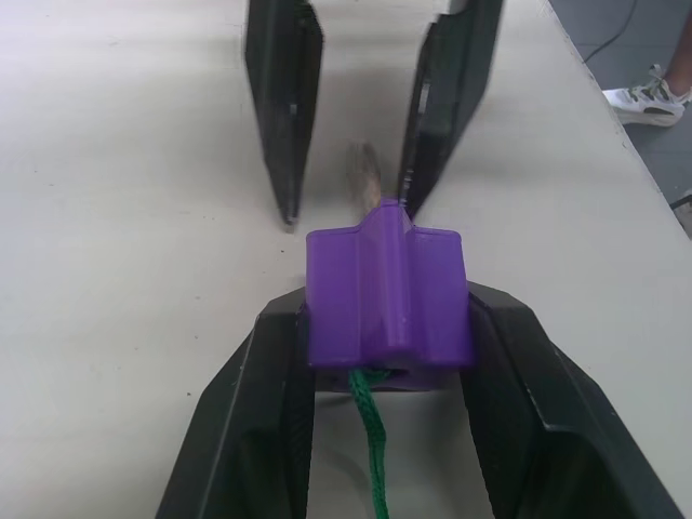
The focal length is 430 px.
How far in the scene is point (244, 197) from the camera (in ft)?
0.375

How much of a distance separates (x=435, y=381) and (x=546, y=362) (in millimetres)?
25

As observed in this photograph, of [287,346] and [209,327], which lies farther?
[209,327]

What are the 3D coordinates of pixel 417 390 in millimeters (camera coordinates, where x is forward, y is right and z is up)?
(89, 15, -28)

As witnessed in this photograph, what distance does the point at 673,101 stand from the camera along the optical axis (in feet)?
3.307

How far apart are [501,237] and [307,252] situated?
0.053 meters

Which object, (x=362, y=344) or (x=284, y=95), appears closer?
(x=362, y=344)

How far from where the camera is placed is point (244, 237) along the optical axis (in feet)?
0.354

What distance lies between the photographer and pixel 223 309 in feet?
0.321

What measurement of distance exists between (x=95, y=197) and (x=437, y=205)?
3.59 inches

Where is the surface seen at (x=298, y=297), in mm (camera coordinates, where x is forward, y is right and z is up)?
(87, -9, -8)

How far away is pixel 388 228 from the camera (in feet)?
0.259

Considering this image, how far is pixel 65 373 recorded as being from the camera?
8.9cm

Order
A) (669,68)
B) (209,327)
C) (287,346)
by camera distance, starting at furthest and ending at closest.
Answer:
(669,68) → (209,327) → (287,346)

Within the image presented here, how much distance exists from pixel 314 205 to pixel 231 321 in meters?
0.037

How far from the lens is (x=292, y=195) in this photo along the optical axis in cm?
10.6

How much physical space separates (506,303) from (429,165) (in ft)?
0.126

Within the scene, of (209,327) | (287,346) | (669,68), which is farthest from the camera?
(669,68)

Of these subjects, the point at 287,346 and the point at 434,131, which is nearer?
the point at 287,346

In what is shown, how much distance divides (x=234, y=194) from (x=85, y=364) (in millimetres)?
53

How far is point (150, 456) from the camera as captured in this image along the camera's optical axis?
3.19 inches

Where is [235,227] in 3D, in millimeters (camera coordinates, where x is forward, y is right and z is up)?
(109, -28, 8)

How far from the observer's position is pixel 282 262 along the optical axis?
0.105 metres
